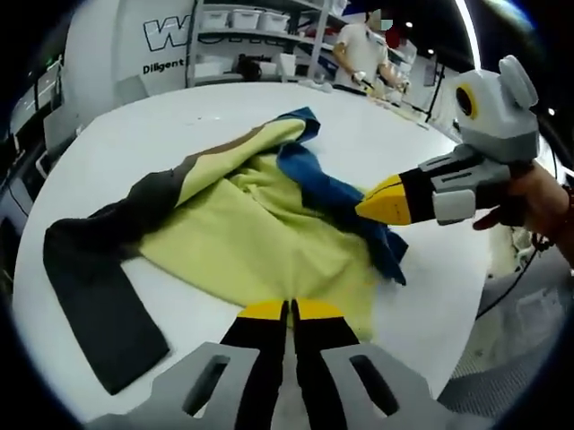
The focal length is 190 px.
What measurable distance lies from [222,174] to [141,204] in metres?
0.09

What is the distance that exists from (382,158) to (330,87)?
81.4cm

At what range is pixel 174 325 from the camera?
101 mm

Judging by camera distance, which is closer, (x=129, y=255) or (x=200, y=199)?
(x=129, y=255)

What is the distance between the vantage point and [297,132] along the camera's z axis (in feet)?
0.84

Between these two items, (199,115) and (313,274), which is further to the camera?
(199,115)

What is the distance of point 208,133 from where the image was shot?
0.31 m

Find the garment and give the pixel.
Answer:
(242, 243)

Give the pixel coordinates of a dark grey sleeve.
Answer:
(94, 287)

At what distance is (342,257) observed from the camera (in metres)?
0.16

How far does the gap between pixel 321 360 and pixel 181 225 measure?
16.0 cm

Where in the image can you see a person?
[363,54]

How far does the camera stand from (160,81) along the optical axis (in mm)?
1465

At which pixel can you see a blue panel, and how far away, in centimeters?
(336, 197), 17.7 centimeters

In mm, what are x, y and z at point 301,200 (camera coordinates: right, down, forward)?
(11, -14, 189)

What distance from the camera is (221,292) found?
0.12 meters

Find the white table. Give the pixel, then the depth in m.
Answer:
(377, 144), 0.406 m

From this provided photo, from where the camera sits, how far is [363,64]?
1049 millimetres

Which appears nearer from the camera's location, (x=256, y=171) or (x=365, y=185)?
(x=256, y=171)

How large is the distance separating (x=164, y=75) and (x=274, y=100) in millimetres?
2190

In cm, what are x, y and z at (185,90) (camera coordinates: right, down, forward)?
(-48.8, -57.2, 64.1)

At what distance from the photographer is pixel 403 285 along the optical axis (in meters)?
0.15
